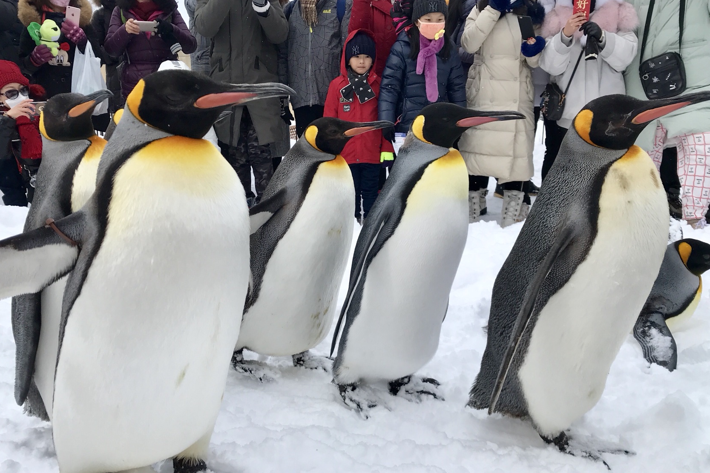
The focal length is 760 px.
> Give the 3D distance separating the child wearing glasses near <13, 130> and the black shoulder bag near <663, 64>. Reply in plain English.
Looks like 12.4 ft.
> What's the z-distance of point <4, 451> from the camera? Reply in plain English.
Looks like 8.1 ft.
> I want to know how far the white plastic bag near <87, 76> is from the camera. Reply in plain English.
The depth is 14.8 ft.
> What is the depth value of the child wearing glasses near <13, 130>? Reply in plain English.
Approximately 15.2 ft.
> Not the pixel distance, the real one: how far is the purple scarf near <429, 64> from the red knit hat near <0, 81>? Reply in plain English.
Somewhere around 8.4 ft.
> what is distance of the black shoulder bag near <663, 64> to the camera
Reply in plain English.
The black shoulder bag near <663, 64> sits about 13.4 ft away.
> Distance of the woman holding phone near <70, 35> relative to the white plastic bag near <87, 76>? Reply in plain English.
Around 1.2 ft, point to point.
